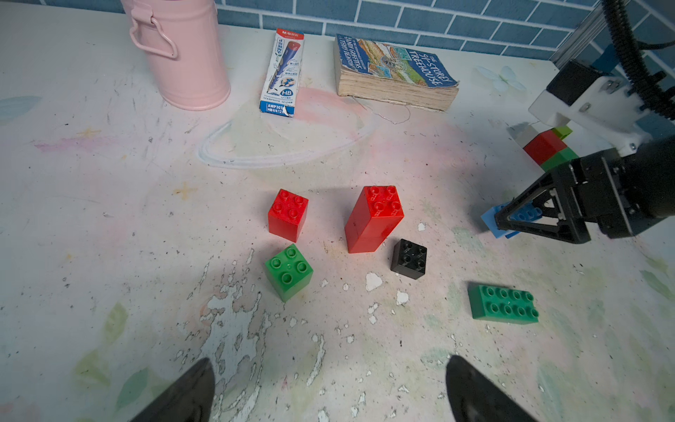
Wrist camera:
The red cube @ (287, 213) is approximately 36 millimetres in width.
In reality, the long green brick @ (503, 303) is 35 millimetres wide.
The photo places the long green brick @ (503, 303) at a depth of 259 millimetres.
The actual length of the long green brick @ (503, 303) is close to 71 millimetres.
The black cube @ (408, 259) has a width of 36 millimetres.
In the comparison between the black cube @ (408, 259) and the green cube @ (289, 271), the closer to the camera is the green cube.
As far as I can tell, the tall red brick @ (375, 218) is 212 millimetres from the camera.
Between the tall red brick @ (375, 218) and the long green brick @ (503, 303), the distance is 178 millimetres.
